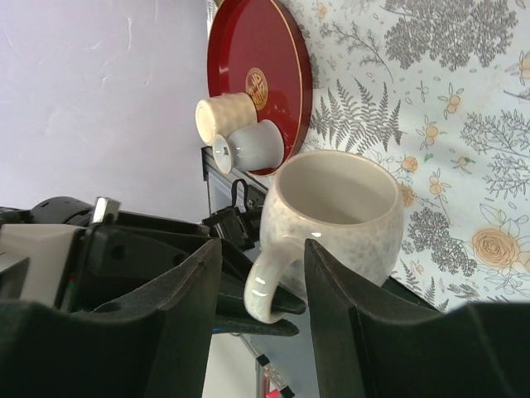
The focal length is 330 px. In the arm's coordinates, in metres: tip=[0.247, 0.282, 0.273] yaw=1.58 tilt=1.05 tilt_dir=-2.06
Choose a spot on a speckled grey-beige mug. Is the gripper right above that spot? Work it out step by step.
Speckled grey-beige mug: at (335, 198)
Where the gripper would land: (395, 197)
Offset right in the picture: about -0.048 m
Offset up in the picture: about -0.019 m
Picture right, in the arm's axes = (cos(yaw), sin(yaw)) = (cos(1.58), sin(1.58)) = (-0.009, 1.000)
Picture up, in the arm's axes = (-sin(yaw), cos(yaw)) = (-1.000, -0.009)
Move = offset right * picture right + offset up * picture up = -0.048 * (-0.009, 1.000) + (-0.019) * (-1.000, -0.009) = (0.019, -0.048) m
Target = tip + move = (0.247, 0.282) + (0.019, -0.048) = (0.266, 0.234) m
Length of the move = sqrt(0.019^2 + (-0.048)^2) = 0.052 m
Lined up (within 0.02 m)? 0.052 >= 0.02, so no
